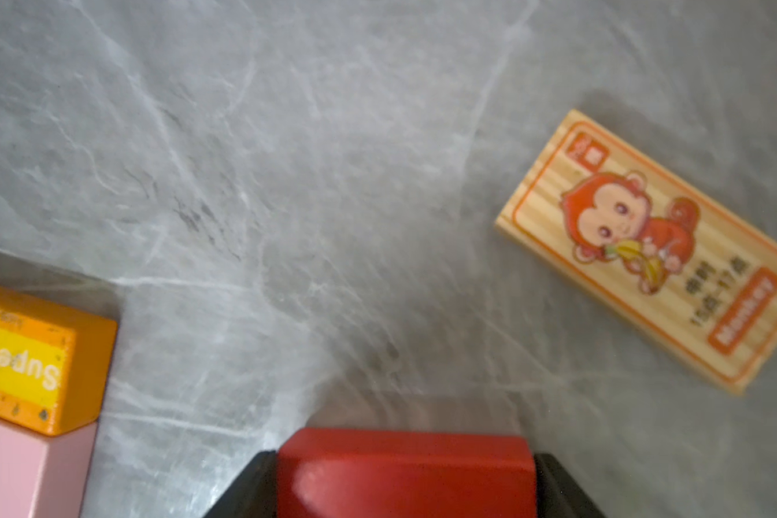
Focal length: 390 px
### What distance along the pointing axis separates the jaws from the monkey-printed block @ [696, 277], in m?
Approx. 0.009 metres.

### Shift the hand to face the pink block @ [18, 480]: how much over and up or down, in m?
The move is 0.105 metres left and 0.010 metres down.

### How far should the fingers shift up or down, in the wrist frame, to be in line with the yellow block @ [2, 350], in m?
Go 0.017 metres up.

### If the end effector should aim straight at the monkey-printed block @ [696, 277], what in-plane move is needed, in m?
About 0.060 metres right and 0.047 metres up.

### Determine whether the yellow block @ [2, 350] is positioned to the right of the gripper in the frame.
Nope

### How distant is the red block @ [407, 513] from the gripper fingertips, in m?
Estimated at 0.011 metres.

